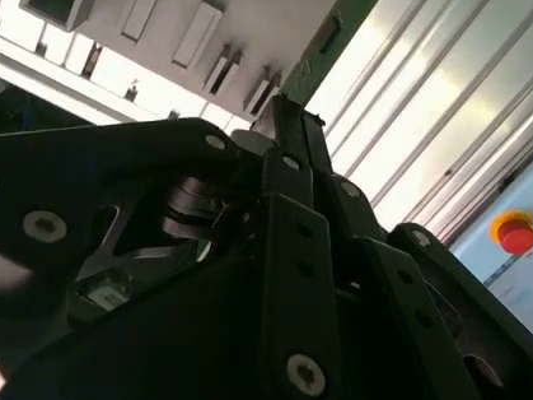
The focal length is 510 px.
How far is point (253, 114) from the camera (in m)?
0.40
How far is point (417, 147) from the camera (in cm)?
43.8
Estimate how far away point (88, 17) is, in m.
0.39
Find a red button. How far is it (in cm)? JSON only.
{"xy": [518, 237], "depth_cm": 41.9}
